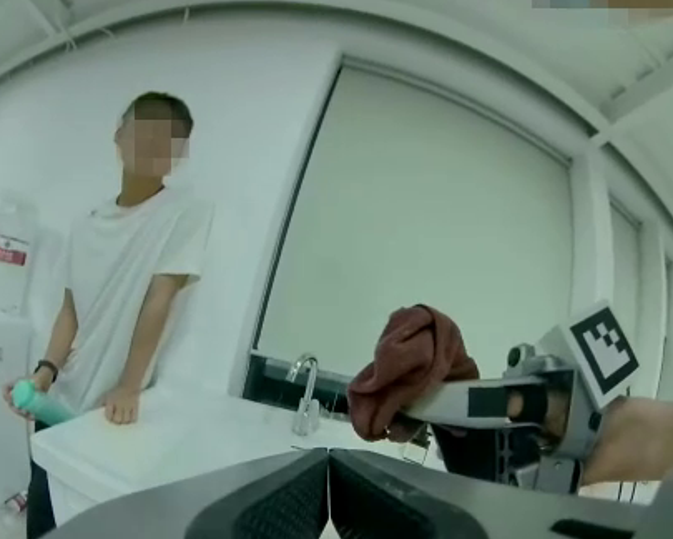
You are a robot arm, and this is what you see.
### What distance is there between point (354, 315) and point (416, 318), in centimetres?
81.7cm

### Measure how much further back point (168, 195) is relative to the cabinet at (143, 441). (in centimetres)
22.7cm

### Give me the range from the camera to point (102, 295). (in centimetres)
49.3cm

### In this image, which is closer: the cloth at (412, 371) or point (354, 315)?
the cloth at (412, 371)

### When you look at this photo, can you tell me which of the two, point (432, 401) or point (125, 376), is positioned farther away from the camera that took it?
point (125, 376)

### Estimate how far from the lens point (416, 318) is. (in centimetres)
16.3cm

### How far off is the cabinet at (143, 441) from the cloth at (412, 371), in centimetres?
58.3cm

